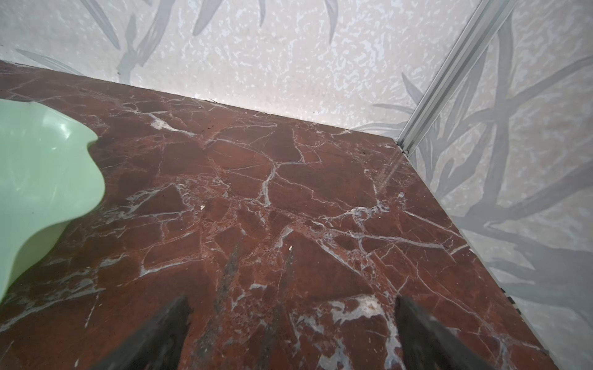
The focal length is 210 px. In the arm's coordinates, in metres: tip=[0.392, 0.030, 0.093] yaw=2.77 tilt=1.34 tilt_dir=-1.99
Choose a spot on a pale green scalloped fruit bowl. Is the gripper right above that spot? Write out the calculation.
Pale green scalloped fruit bowl: pixel (52, 182)
Going straight down, the gripper lands at: (262, 356)
Error right in the picture ≈ -0.190 m
Error up in the picture ≈ 0.099 m
Picture right, in the arm's axes = (cos(yaw), sin(yaw)) = (cos(2.77), sin(2.77)) = (-0.932, 0.363)
Picture up, in the arm's axes = (-sin(yaw), cos(yaw)) = (-0.363, -0.932)
Move = error right × picture right + error up × picture up = -0.190 × (-0.932, 0.363) + 0.099 × (-0.363, -0.932) = (0.141, -0.161) m
Goal = tip + move = (0.392, 0.030) + (0.141, -0.161) = (0.533, -0.131) m
Distance to move = √(0.141² + (-0.161)²) = 0.214 m
Lined up (within 0.02 m)? 0.214 ≥ 0.02, so no
